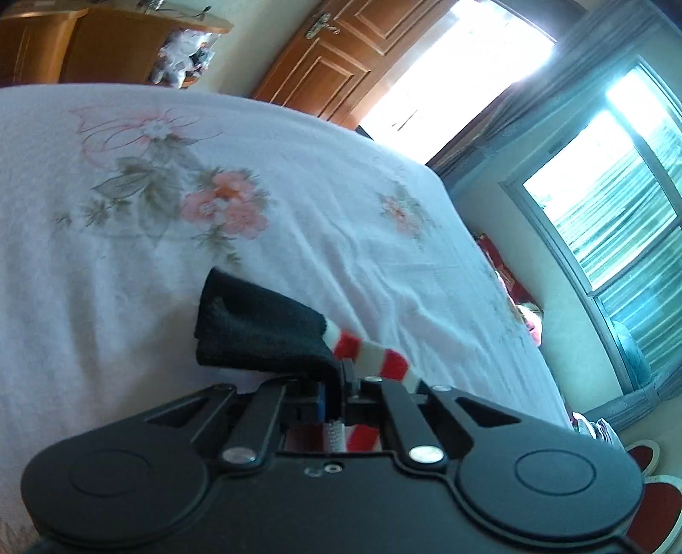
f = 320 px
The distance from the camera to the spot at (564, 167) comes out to 1.451 meters.
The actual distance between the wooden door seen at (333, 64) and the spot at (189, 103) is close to 1.890 meters.
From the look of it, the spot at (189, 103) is 0.207 meters from the camera.
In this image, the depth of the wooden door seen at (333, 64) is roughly 1.621 meters.
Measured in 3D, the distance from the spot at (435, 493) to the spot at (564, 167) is 2.119 meters.
